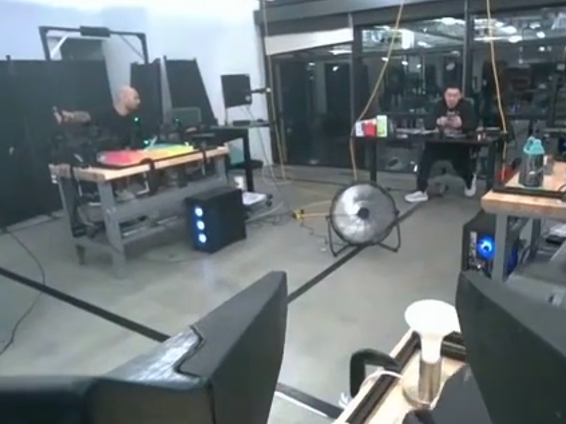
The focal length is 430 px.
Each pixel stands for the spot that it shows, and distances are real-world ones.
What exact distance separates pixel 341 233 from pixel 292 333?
1.181 meters

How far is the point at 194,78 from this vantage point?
15.659 ft

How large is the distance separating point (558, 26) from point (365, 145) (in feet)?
7.832

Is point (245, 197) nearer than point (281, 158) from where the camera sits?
Yes

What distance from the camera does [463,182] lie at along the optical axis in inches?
179.08

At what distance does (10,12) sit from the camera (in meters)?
4.390

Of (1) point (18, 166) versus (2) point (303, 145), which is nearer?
(1) point (18, 166)

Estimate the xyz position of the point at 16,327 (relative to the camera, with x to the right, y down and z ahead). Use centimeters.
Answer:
(-166.8, 72.9, 295.9)

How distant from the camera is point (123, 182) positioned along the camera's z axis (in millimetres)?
3603

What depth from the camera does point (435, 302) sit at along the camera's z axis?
0.751m

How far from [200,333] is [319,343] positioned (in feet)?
8.165

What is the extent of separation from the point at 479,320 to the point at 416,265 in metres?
3.371

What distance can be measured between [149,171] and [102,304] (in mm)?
1035

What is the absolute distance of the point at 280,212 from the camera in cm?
480.3

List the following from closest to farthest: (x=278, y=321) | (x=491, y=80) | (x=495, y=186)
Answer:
1. (x=278, y=321)
2. (x=495, y=186)
3. (x=491, y=80)

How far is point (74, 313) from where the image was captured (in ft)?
10.050

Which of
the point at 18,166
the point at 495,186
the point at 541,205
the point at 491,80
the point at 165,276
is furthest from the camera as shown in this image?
the point at 491,80

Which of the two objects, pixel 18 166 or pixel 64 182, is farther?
pixel 18 166

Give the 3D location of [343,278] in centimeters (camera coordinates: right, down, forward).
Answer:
(45.1, 49.4, 317.6)

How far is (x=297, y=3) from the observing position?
224.59 inches

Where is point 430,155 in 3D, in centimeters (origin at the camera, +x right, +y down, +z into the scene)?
(161.3, -61.7, 458.6)

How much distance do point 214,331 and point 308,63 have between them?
592.3cm

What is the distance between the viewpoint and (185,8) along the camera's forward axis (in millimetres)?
5269
